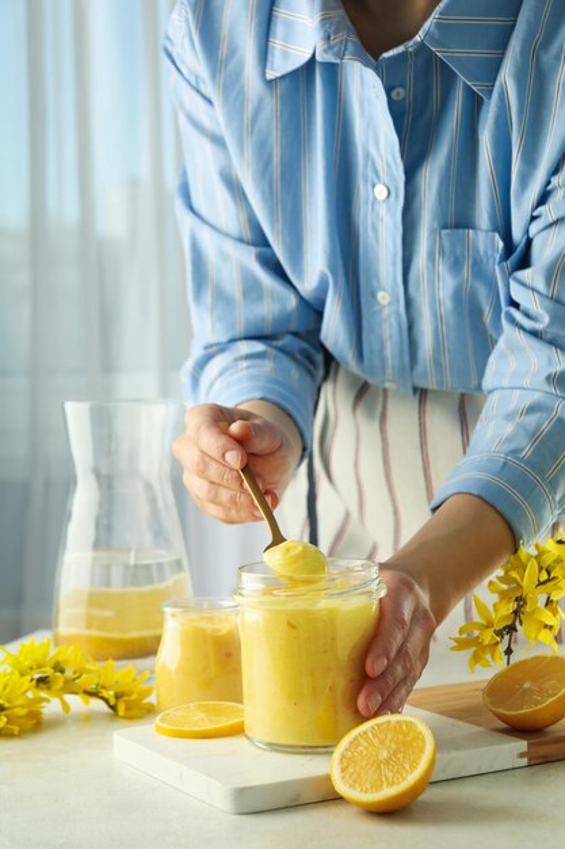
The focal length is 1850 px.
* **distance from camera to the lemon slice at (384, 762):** 1075 millimetres
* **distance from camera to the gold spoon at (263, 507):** 1283 millimetres
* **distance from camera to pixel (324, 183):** 1619 millimetres
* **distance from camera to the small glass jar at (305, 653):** 1136 millimetres
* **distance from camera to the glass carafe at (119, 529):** 1483 millimetres
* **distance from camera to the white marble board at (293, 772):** 1096 millimetres
